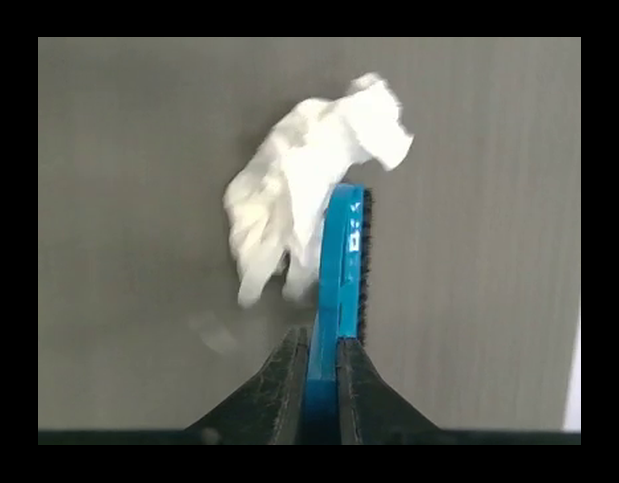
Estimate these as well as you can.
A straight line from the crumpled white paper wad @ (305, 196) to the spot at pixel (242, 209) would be 25 mm long.
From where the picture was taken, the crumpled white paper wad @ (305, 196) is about 207 mm away.
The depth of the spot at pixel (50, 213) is 169 mm.
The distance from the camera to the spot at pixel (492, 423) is 349 mm.
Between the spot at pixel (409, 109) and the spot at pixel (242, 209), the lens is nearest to the spot at pixel (242, 209).
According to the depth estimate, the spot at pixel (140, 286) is 189 mm from the camera.
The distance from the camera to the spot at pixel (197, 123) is 195 mm.
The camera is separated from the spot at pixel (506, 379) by 352 mm.
